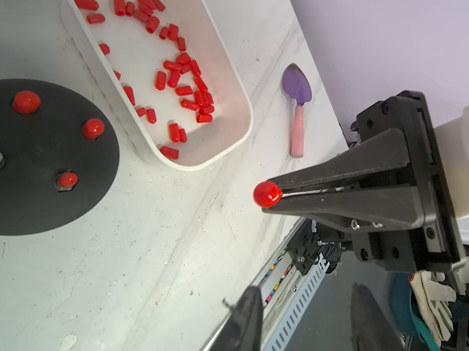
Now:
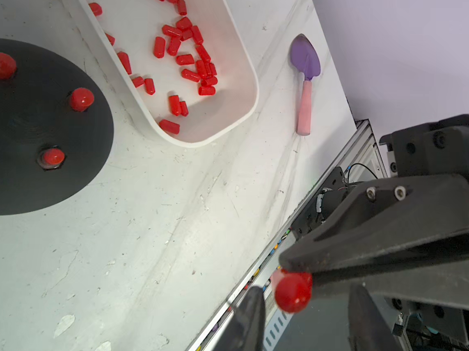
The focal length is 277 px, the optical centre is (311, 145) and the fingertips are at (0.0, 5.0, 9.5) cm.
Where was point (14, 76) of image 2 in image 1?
[38, 110]
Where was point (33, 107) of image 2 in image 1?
[53, 137]
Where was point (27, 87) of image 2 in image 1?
[48, 120]
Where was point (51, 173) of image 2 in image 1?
[63, 195]
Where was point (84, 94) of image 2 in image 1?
[96, 124]
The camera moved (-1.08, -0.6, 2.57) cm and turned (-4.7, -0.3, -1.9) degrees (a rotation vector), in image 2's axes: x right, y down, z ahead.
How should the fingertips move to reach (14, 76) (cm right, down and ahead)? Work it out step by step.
In image 1: (38, 110)
Lens distortion: small
Corrected for the turn = (38, 110) rotated by (4.7, 0.3, 1.9) degrees = (38, 78)
Disparity in x = 38 - 14 = 24 px
Pixels from centre = 38 - 311 = -273 px
Depth = (focal length * move right - pixels from centre * move ahead) / disparity = (277 * (-1.08) - (-273) * 2.57) / 24 = (-299.16 - (-701.61)) / 24 = 402.45 / 24 = 16.8 cm
Right of the camera: about -18.1 cm
Down from the camera: about -3.9 cm
From the fingertips = (right, down, depth) - fingertips = (-18.1, -3.9, 16.8) - (0.0, 5.0, 9.5) = (-18.1, -8.9, 7.3) cm
Between the fingers? no
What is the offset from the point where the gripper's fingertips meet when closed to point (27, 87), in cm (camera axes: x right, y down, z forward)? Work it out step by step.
In image 1: (48, 120)
Lens distortion: small
Corrected for the turn = (48, 120) rotated by (4.7, 0.3, 1.9) degrees = (49, 88)
Disparity in x = 49 - 27 = 22 px
Pixels from centre = 49 - 311 = -262 px
Depth = (focal length * move right - pixels from centre * move ahead) / disparity = (277 * (-1.08) - (-262) * 2.57) / 22 = (-299.16 - (-673.34)) / 22 = 374.18 / 22 = 17.0 cm
Right of the camera: about -17.5 cm
Down from the camera: about -3.3 cm
From the fingertips = (right, down, depth) - fingertips = (-17.5, -3.3, 17.0) - (0.0, 5.0, 9.5) = (-17.5, -8.3, 7.5) cm
Between the fingers? no
